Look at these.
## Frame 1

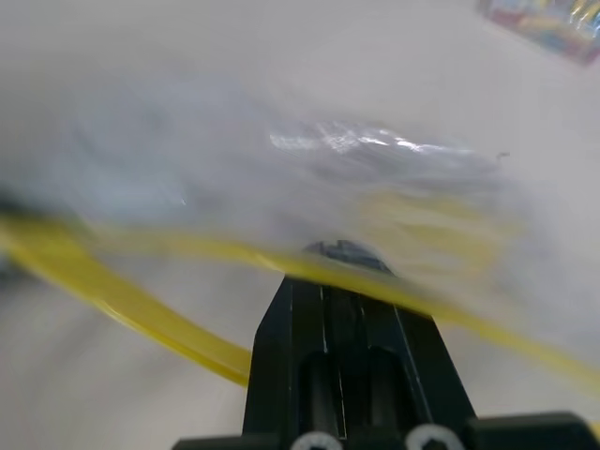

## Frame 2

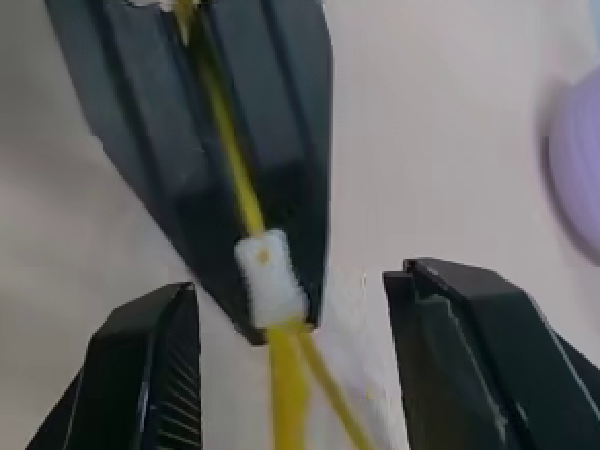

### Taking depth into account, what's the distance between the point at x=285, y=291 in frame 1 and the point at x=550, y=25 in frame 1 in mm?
305 mm.

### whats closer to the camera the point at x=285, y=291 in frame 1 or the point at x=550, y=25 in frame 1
The point at x=285, y=291 in frame 1.

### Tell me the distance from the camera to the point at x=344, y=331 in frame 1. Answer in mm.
66 mm.

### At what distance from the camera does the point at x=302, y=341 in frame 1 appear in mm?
64 mm.

